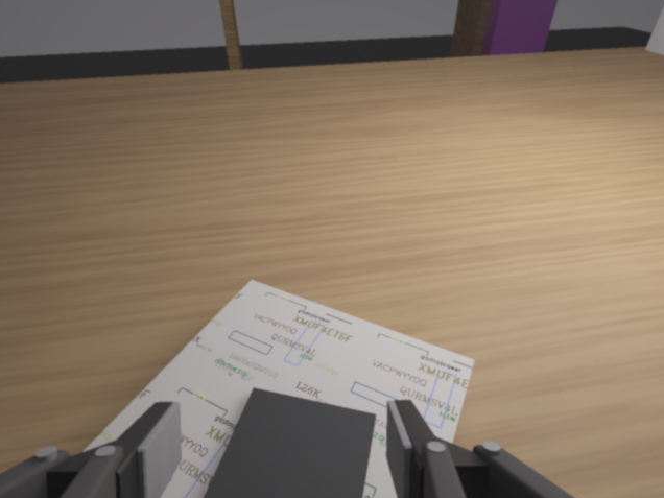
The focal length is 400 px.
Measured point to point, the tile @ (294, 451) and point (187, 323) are 5.6 inches apart.
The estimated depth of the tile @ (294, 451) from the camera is 7.2 inches.
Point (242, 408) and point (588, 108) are 27.8 inches apart.
